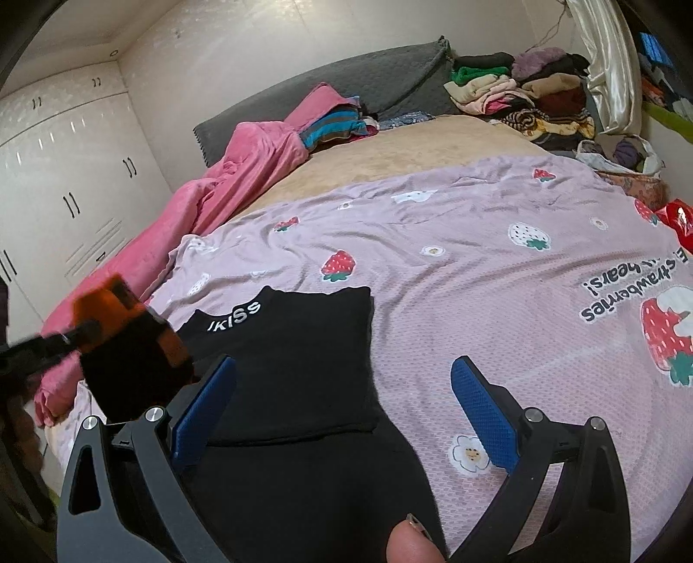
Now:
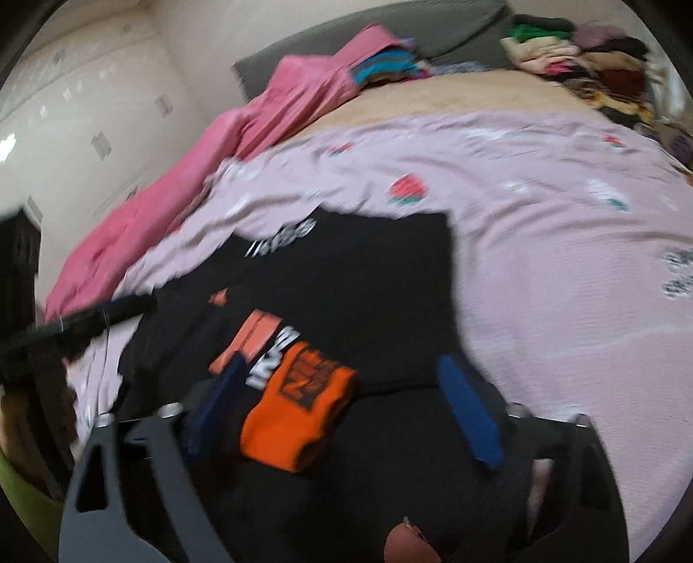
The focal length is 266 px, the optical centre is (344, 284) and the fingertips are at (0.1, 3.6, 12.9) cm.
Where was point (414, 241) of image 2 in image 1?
[338, 315]
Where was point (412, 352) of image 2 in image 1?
[334, 406]
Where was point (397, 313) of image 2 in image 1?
[323, 377]
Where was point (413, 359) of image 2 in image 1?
[334, 412]
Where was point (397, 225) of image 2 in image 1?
[328, 300]
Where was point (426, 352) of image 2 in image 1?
[347, 405]
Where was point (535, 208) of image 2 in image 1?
[450, 269]
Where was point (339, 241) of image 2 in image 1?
[281, 318]
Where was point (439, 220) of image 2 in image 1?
[363, 292]
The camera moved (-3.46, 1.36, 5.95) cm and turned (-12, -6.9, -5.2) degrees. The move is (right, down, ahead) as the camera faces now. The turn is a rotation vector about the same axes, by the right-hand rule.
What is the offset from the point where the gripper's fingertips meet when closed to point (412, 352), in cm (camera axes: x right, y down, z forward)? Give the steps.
In image 1: (334, 406)
Lens distortion: too large to triangulate
Depth ≈ 16.6 cm
Right of the camera ≈ 4.5 cm
Down from the camera ≈ 4.4 cm
Offset = (right, down, depth) - fingertips = (4.5, 4.4, 16.6) - (0.1, 3.6, 12.9) = (4.4, 0.8, 3.7) cm
Is that point where the fingertips would close? no
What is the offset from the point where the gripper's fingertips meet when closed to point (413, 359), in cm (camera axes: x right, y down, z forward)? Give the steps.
In image 1: (334, 412)
Lens distortion: too large to triangulate
Depth ≈ 16.3 cm
Right of the camera ≈ 4.5 cm
Down from the camera ≈ 4.8 cm
Offset = (right, down, depth) - fingertips = (4.5, 4.8, 16.3) - (0.1, 3.6, 12.9) = (4.4, 1.2, 3.4) cm
Is that point where the fingertips would close? no
